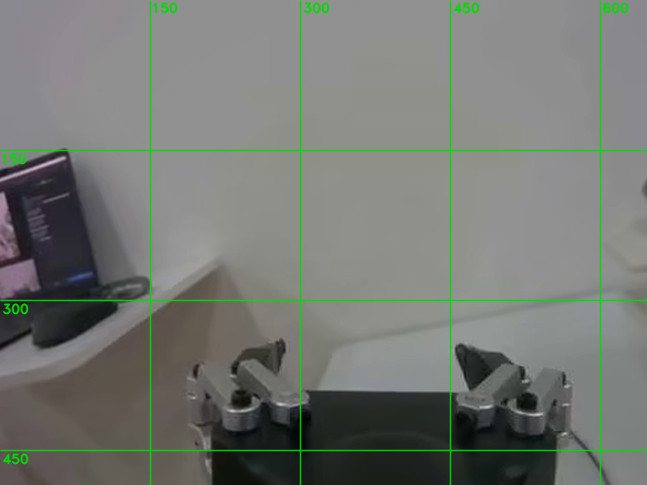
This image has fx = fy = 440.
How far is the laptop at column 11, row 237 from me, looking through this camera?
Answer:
The depth at the laptop at column 11, row 237 is 32.5 in.
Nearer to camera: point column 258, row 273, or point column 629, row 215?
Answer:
Looking at point column 258, row 273 and point column 629, row 215, what sits nearer the lens is point column 629, row 215.
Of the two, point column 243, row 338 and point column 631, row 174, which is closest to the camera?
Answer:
Between point column 631, row 174 and point column 243, row 338, the nearer to the camera turns out to be point column 631, row 174.
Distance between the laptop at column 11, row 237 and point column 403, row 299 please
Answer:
The distance separating the laptop at column 11, row 237 and point column 403, row 299 is roughly 28.2 in.
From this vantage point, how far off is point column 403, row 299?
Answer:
From where the picture was taken, point column 403, row 299 is about 27.7 in away.
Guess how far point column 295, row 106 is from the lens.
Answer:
The estimated depth of point column 295, row 106 from the camera is 26.9 in.
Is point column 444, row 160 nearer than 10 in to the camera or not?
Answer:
no
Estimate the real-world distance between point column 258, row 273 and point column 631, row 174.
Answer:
Taking depth into account, point column 258, row 273 and point column 631, row 174 are 23.4 in apart.
